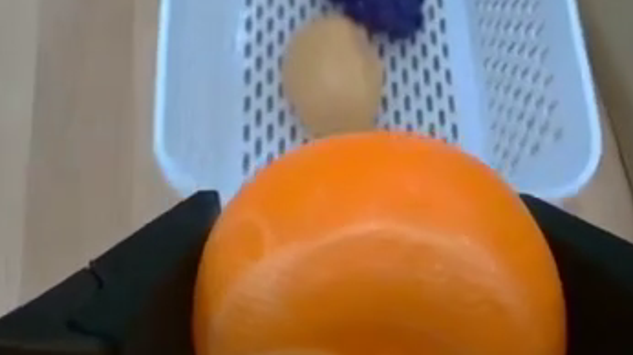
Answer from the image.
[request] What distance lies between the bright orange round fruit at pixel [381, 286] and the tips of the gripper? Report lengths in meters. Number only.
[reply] 0.038
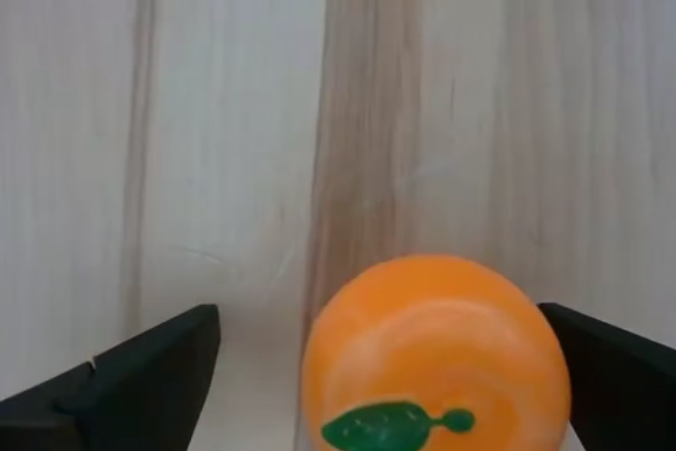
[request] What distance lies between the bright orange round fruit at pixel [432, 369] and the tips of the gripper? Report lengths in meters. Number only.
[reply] 0.031
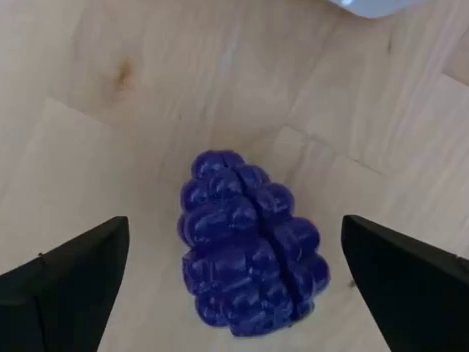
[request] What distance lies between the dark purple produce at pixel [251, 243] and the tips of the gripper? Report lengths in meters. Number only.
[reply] 0.015
